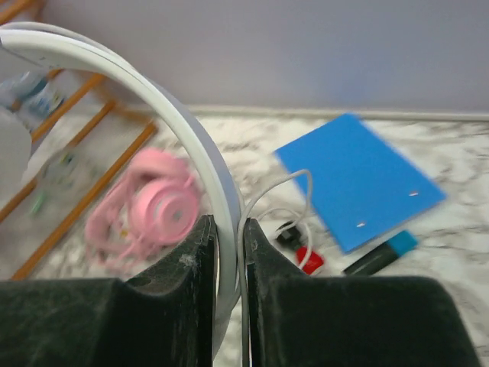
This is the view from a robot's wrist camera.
Question: If I put my fingers on the right side of the ear cup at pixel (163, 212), from the camera's view, are they between the ear cup and the blue folder?
(1) no
(2) yes
Answer: 2

Question: From the viewpoint of someone standing in front of the camera but facing away from the lens, on which side, right or left, does the ear cup sit relative to the blue folder?
(1) right
(2) left
Answer: 2

Question: Suppose the pink headphones gets flicked horizontally so it crosses the whole picture before leaving. Does it go right or left?
(1) right
(2) left
Answer: 1

